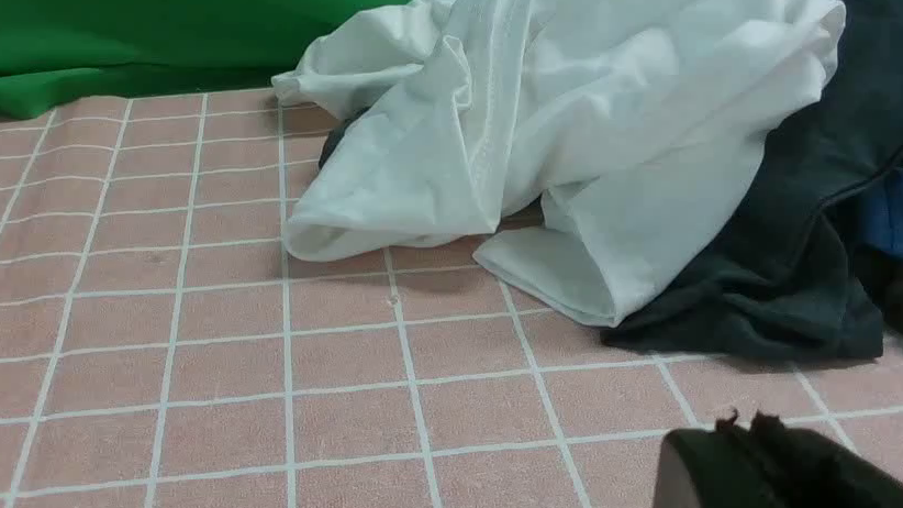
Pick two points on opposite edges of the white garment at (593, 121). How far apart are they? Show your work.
True span ≈ 24.1 cm
Endpoints: (292, 253), (843, 13)
Span in pixels = √((843 − 292)² + (253 − 13)²) = 601 px
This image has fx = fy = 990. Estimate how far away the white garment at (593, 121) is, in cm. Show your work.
Distance = focal length × true span ÷ span in pixels = 990 × 24.1 ÷ 601 = 39.7 cm
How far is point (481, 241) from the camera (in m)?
0.47
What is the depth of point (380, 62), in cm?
53.5
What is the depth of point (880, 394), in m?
0.37
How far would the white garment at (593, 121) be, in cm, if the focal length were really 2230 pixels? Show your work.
Distance = focal length × true span ÷ span in pixels = 2230 × 24.1 ÷ 601 = 89.4 cm
